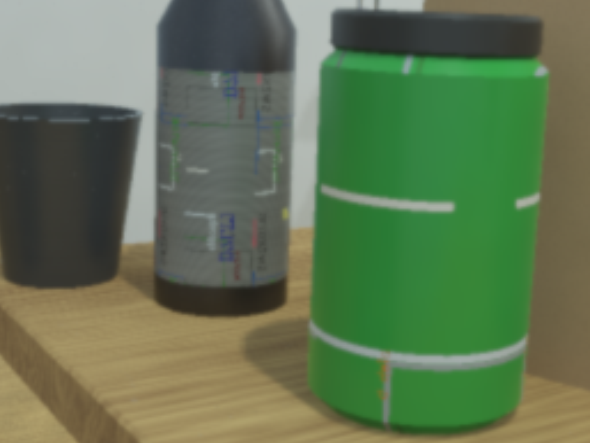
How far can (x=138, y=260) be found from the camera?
0.594 meters

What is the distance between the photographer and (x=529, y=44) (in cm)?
34.7

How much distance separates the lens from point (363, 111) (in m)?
0.346

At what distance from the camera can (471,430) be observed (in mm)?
369

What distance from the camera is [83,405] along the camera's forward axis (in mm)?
407

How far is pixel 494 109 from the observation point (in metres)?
0.339

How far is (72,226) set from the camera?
0.520m
